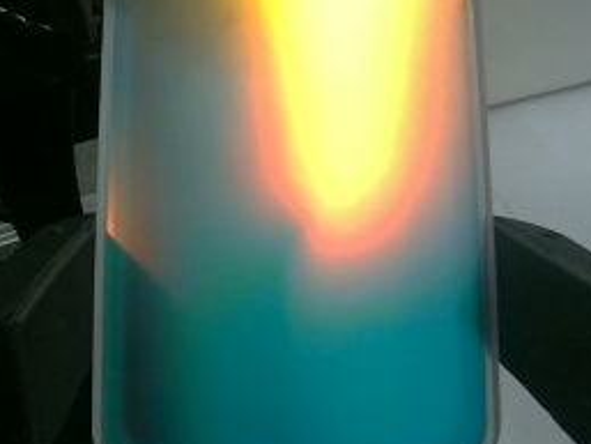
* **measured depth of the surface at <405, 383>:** 8.2 centimetres.
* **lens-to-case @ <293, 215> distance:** 8.2 centimetres.
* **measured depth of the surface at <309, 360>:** 8.0 centimetres.
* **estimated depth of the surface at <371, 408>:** 8.1 centimetres.
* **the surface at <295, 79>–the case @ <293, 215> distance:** 2.3 centimetres.
